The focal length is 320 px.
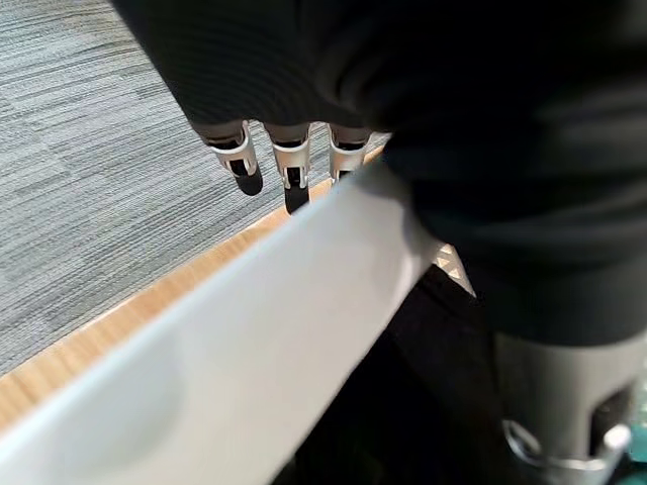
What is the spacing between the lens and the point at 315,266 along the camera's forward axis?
6.1 cm

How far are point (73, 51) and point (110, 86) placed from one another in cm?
11.8

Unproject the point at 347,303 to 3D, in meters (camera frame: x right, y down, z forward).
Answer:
(0.003, 0.008, 0.063)

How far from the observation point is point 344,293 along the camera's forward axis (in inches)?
2.44

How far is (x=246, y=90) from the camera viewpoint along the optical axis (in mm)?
68

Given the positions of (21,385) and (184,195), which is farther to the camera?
(184,195)

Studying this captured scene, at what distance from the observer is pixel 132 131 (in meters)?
0.63

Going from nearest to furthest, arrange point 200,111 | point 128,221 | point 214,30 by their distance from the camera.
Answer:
point 214,30
point 200,111
point 128,221

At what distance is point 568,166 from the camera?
0.129 ft

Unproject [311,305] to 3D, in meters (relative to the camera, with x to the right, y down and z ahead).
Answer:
(-0.004, 0.009, 0.060)

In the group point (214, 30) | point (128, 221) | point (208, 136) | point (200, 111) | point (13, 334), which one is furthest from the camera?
point (128, 221)

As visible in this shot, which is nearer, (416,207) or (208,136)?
(416,207)

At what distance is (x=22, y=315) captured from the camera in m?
0.44

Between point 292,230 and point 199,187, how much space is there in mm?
631

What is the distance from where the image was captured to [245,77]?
2.54 inches

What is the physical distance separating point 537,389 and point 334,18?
0.255 ft

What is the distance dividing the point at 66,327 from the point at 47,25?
674 mm

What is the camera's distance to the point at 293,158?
132mm

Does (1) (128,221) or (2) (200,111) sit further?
(1) (128,221)

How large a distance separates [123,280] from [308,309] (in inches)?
21.82

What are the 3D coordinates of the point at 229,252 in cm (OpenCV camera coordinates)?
(-5.6, -0.5, 17.5)

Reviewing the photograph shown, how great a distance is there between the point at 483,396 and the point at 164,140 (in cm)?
72.9

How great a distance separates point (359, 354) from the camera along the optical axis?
0.07 meters
